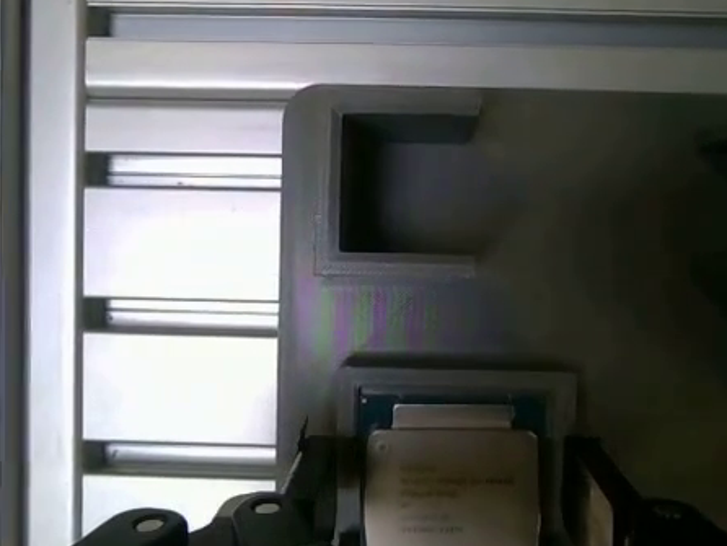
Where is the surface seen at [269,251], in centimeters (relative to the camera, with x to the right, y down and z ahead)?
(-2.5, -0.6, 17.6)

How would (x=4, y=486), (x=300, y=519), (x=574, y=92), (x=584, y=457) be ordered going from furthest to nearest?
(x=4, y=486), (x=574, y=92), (x=584, y=457), (x=300, y=519)

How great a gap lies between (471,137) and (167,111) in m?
0.08

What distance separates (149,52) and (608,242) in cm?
13.2

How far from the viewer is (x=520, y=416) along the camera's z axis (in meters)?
0.15

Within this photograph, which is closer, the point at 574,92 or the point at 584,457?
the point at 584,457

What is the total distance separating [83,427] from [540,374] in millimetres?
124

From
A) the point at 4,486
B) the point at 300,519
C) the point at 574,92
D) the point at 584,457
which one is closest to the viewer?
the point at 300,519

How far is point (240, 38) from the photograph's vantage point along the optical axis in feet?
0.57

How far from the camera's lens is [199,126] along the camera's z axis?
176 mm

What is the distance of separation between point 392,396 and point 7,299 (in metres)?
0.11

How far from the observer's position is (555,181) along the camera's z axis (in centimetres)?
16.4

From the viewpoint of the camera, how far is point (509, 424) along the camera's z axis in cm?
15.4

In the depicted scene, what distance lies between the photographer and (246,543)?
0.321ft

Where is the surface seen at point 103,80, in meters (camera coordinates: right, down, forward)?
(-0.070, -0.052, 0.177)

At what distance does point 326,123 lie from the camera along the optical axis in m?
0.13

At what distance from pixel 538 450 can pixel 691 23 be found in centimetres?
12.0

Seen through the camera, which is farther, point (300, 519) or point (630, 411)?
point (630, 411)

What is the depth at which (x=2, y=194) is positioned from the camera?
0.18 metres

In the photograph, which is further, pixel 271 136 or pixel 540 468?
pixel 271 136

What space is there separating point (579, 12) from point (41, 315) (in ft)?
0.55

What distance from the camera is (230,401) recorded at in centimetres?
17.9

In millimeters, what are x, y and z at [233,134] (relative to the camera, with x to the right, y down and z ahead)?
(-35, -37, 175)
